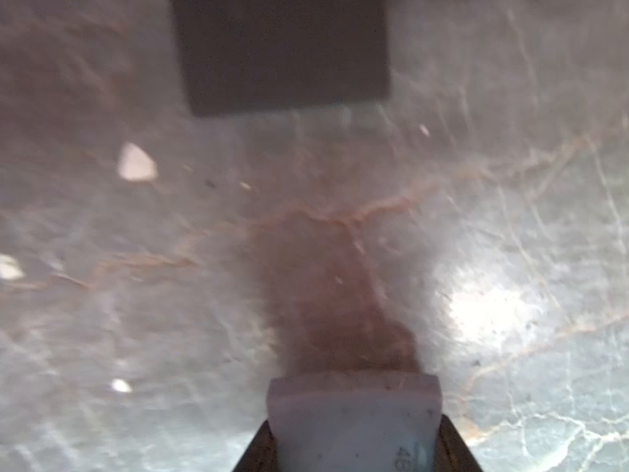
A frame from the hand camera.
- depth from camera for the surface at (226, 165)
- 91 mm
- depth from camera for the grey stone-patterned floor seen at (613, 306)
- 87 mm
- depth from camera for the pale grey rectangular rubber eraser seen at (349, 445)
- 85 mm
- depth from camera for the surface at (274, 304)
- 99 mm
- depth from camera for the surface at (80, 97)
- 92 mm
- depth from camera for the surface at (482, 61)
- 77 mm
- From where this photo was taken, how far away is the surface at (409, 148)?
- 84 mm
- What depth does the camera see the surface at (18, 11) at?
- 89 mm
